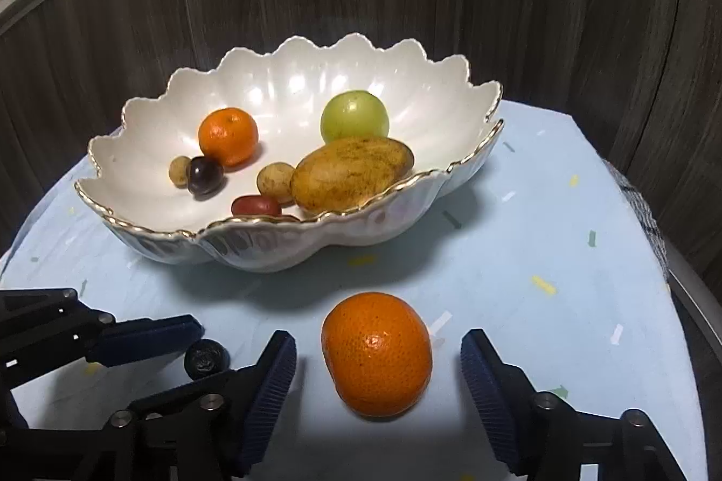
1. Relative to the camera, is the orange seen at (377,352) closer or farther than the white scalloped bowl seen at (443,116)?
Closer.
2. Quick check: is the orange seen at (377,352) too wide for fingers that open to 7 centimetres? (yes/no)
No.
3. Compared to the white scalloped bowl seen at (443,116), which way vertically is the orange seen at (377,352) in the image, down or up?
Down.
